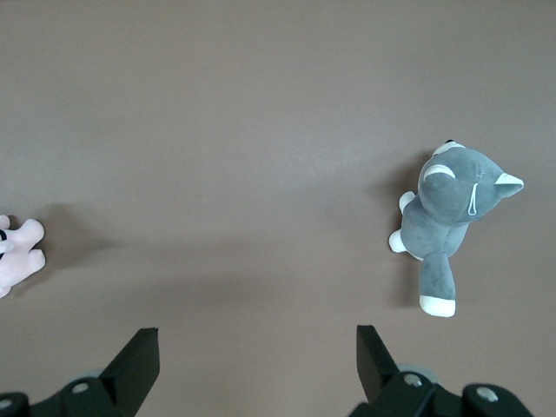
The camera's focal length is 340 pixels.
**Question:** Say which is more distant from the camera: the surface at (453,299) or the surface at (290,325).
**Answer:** surface at (290,325)

